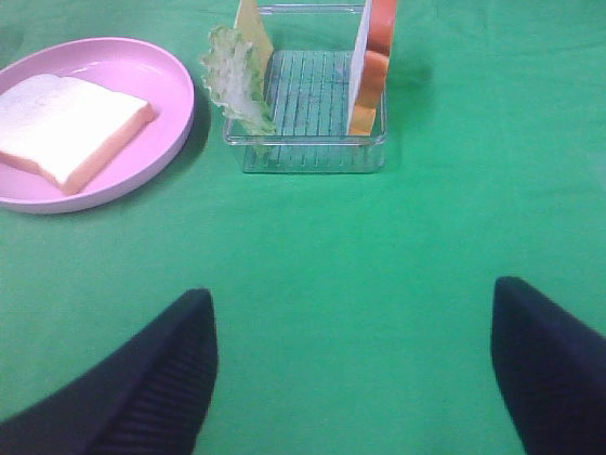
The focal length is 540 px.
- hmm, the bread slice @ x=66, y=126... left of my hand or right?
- Pretty sure it's left.
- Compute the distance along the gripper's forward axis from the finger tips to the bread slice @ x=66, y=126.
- 0.356 metres or so.
